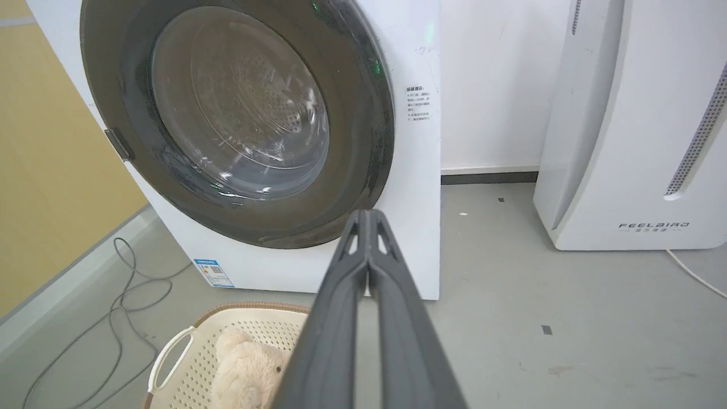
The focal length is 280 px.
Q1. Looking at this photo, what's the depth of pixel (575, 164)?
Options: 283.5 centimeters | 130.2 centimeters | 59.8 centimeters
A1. 59.8 centimeters

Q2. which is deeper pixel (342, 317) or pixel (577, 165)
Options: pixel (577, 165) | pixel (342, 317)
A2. pixel (577, 165)

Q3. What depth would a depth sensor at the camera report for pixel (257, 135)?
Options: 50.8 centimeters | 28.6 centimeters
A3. 50.8 centimeters

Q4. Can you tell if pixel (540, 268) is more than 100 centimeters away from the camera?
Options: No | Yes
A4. No

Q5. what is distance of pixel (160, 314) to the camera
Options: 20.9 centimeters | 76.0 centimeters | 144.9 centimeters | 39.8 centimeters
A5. 76.0 centimeters

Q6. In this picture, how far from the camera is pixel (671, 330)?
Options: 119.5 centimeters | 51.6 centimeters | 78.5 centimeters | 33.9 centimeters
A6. 51.6 centimeters

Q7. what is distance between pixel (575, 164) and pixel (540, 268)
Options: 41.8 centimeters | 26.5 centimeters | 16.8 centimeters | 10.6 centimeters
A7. 26.5 centimeters

